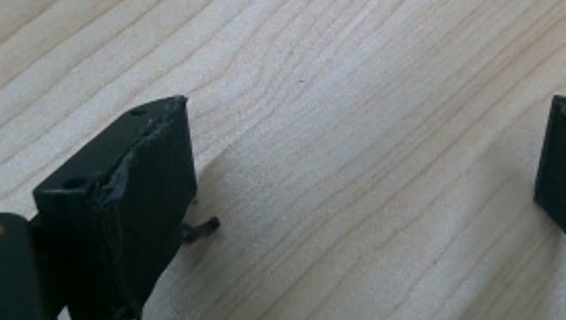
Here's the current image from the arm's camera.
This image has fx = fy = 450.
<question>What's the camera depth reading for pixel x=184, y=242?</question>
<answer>100 mm</answer>
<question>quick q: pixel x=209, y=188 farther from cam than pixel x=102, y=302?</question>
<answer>Yes</answer>
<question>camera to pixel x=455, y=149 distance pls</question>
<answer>102 mm</answer>
